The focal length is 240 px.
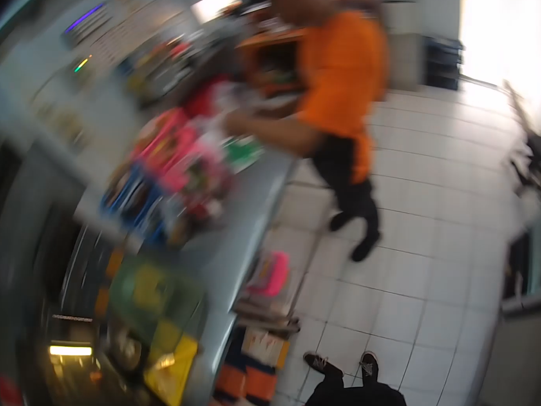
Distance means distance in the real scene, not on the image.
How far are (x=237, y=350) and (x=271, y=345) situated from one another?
0.220 m

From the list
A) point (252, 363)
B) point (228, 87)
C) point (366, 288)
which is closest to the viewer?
point (228, 87)

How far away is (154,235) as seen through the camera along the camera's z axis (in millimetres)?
1058

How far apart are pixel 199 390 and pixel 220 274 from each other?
49.2 centimetres

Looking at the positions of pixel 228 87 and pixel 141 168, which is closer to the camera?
pixel 228 87

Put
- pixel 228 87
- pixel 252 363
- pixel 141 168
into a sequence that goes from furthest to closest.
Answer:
pixel 252 363, pixel 141 168, pixel 228 87

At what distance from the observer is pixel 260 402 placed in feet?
3.481

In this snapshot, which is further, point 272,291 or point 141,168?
point 272,291

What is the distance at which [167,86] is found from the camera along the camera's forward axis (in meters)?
2.446

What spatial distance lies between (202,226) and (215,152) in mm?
418

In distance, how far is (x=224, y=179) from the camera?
1.096 metres

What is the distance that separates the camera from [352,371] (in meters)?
1.162

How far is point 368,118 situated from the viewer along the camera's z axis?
0.765m

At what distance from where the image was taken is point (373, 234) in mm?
1434

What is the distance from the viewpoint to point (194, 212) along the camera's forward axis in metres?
1.032

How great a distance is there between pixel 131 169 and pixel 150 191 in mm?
145

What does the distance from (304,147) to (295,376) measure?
146.7 centimetres

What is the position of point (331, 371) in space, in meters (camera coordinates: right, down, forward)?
(0.333, 1.026, 1.166)

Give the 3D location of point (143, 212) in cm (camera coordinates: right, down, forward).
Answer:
(-60.9, 3.7, 102.9)

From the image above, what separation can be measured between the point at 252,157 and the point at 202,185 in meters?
0.275

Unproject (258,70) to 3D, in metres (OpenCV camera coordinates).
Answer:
(-0.192, -1.568, 2.548)

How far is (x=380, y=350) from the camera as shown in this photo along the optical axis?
3.803 ft
